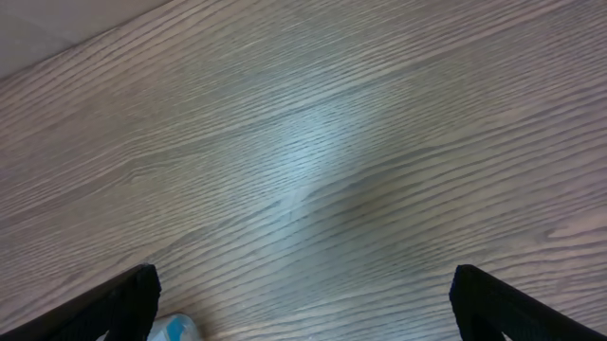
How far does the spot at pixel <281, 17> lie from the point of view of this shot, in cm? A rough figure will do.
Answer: 33 centimetres
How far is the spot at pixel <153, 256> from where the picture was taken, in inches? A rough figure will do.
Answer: 14 inches
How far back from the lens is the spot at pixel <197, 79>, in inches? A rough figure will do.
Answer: 14 inches
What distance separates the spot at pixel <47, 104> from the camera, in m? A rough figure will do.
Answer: 0.37 metres
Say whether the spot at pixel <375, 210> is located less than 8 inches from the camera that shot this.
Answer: no
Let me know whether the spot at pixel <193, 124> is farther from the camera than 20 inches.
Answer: no
